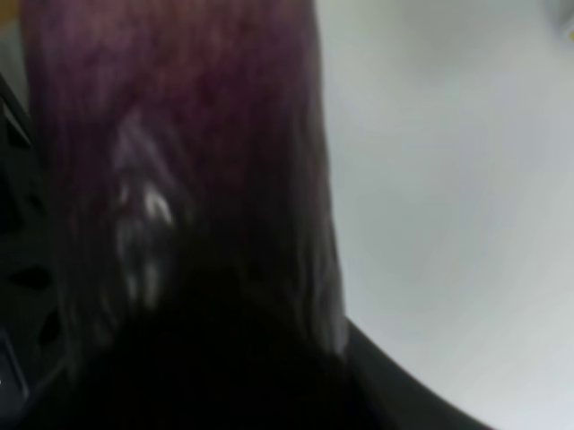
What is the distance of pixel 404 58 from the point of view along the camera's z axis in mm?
251

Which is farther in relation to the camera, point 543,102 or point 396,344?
point 396,344

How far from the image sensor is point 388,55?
0.830 ft

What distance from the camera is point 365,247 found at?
278mm

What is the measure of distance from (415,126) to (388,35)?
4.3 centimetres

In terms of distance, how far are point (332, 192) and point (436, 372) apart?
105 mm

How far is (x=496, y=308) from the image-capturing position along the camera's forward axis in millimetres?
262

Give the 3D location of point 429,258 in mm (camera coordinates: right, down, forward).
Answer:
(66, 15, 268)

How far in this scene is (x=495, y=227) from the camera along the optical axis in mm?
254

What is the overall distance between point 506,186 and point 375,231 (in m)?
0.064

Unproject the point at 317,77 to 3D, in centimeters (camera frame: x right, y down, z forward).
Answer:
(1.2, -7.1, 26.4)

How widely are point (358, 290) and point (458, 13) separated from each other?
0.138 meters

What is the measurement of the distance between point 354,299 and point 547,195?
104 millimetres

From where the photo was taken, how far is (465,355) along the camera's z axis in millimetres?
272

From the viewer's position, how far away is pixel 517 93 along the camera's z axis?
0.239m

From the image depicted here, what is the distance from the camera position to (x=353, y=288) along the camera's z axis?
0.934 ft

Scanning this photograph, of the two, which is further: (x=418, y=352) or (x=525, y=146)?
(x=418, y=352)

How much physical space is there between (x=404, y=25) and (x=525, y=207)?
9.7 centimetres

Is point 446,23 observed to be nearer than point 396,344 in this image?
Yes

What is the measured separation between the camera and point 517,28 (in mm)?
233

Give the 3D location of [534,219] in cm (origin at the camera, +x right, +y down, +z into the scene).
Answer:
(10.8, -0.3, 24.8)
